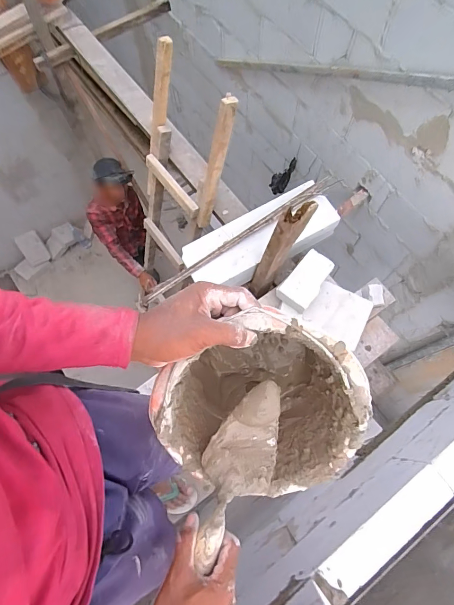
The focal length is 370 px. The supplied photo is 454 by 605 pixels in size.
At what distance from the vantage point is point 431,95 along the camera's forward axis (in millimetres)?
1119

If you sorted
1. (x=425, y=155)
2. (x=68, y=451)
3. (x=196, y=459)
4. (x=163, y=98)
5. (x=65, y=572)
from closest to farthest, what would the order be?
(x=65, y=572)
(x=68, y=451)
(x=196, y=459)
(x=425, y=155)
(x=163, y=98)

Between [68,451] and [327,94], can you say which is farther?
[327,94]

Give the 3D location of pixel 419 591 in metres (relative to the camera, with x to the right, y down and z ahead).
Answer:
(0.994, 1.489, 1.892)

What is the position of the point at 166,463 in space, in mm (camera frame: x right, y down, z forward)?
(-101, 268, 610)

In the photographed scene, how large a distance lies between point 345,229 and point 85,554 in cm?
191.2

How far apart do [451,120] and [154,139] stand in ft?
3.587

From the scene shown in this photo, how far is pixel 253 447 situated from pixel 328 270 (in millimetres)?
919

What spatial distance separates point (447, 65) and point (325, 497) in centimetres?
128.7

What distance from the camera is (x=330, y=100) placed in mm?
1494

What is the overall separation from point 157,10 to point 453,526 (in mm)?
3426

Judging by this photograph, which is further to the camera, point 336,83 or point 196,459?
point 336,83

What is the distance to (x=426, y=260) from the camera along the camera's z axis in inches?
61.98

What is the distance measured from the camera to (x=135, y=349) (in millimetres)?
377

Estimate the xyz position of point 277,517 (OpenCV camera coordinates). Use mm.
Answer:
(165, 707, 1204)

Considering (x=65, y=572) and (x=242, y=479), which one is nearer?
(x=65, y=572)

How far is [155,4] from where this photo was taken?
2039 mm

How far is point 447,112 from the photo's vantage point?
112.3 centimetres

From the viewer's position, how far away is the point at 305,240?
1.406 meters

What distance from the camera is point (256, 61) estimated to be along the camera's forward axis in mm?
1699

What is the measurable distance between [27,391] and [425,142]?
1395 millimetres

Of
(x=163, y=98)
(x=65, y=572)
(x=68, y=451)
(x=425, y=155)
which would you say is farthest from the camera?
(x=163, y=98)

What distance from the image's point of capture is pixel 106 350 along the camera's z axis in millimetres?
367
